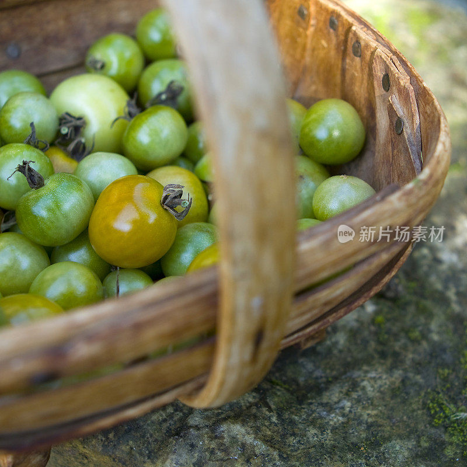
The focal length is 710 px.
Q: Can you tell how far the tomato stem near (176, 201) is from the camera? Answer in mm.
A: 268 millimeters.
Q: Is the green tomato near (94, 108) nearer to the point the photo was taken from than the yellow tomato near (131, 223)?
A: No.
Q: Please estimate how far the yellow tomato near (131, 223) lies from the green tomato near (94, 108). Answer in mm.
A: 90 millimeters.
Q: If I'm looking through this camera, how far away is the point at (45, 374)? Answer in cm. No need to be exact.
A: 19 centimeters.
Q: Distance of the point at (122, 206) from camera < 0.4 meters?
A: Yes.
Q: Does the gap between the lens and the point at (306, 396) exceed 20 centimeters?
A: Yes.
